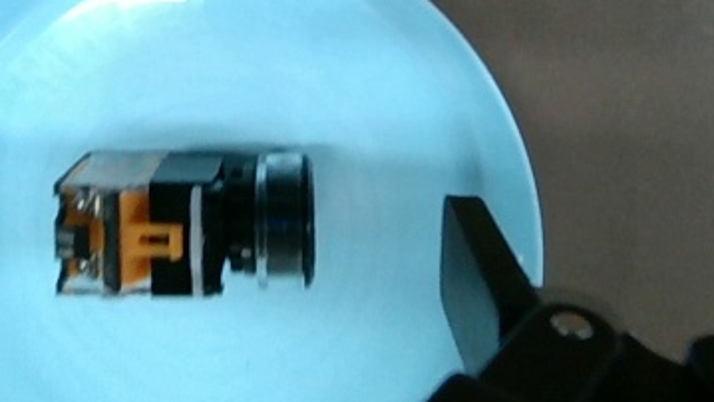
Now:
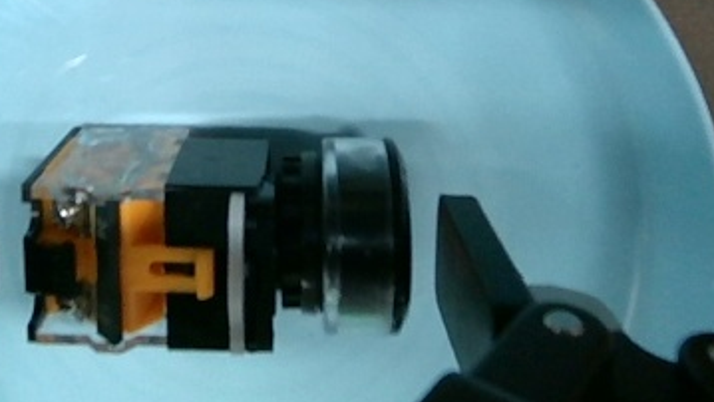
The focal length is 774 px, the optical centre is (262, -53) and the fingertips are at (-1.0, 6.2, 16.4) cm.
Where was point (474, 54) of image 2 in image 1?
[366, 95]
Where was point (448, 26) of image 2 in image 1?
[349, 76]
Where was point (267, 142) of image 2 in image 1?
[221, 158]
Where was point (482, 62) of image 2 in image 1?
[372, 101]
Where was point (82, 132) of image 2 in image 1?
[93, 155]
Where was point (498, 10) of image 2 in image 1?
[383, 65]
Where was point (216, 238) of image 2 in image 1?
[183, 217]
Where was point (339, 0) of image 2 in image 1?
[272, 59]
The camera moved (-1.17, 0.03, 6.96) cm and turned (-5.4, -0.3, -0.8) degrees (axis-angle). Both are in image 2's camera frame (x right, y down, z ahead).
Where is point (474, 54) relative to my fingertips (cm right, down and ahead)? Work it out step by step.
In image 1: (366, 95)
Lens distortion: small
With the camera's turn undone = (366, 95) rotated by (5.4, 0.3, 0.8) degrees = (367, 22)
Disparity in x = 367 − 474 = -107 px
Pixels from centre = 367 − 262 = 105 px
Depth = (focal length × move right − pixels from centre × move ahead) ÷ disparity = (774 × (-1.17) − 105 × 6.96) ÷ (-107) = (-905.58 − 730.8) ÷ (-107) = -1636.38 ÷ (-107) = 15.3 cm
Right of the camera = (x − centre x) × depth ÷ focal length = (474 − 262) × 15.3 ÷ 774 = 4.2 cm
Down from the camera = (y − centre y) × depth ÷ focal length = (54 − (-53)) × 15.3 ÷ 774 = 2.1 cm
From the fingertips = (right, down, depth) − fingertips = (4.2, 2.1, 15.3) − (-1.0, 6.2, 16.4) = (5.2, -4.1, -1.1) cm
If I closed now, would that point be between the fingertips? no
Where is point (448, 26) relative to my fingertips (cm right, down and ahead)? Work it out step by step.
In image 1: (349, 76)
Lens distortion: small
With the camera's turn undone = (349, 76) rotated by (5.4, 0.3, 0.8) degrees = (351, 3)
Disparity in x = 351 − 448 = -97 px
Pixels from centre = 351 − 262 = 89 px
Depth = (focal length × move right − pixels from centre × move ahead) ÷ disparity = (774 × (-1.17) − 89 × 6.96) ÷ (-97) = (-905.58 − 619.44) ÷ (-97) = -1525.02 ÷ (-97) = 15.7 cm
Right of the camera = (x − centre x) × depth ÷ focal length = (448 − 262) × 15.7 ÷ 774 = 3.8 cm
Down from the camera = (y − centre y) × depth ÷ focal length = (26 − (-53)) × 15.7 ÷ 774 = 1.6 cm
From the fingertips = (right, down, depth) − fingertips = (3.8, 1.6, 15.7) − (-1.0, 6.2, 16.4) = (4.8, -4.6, -0.7) cm
If I closed now, would that point be between the fingertips? no
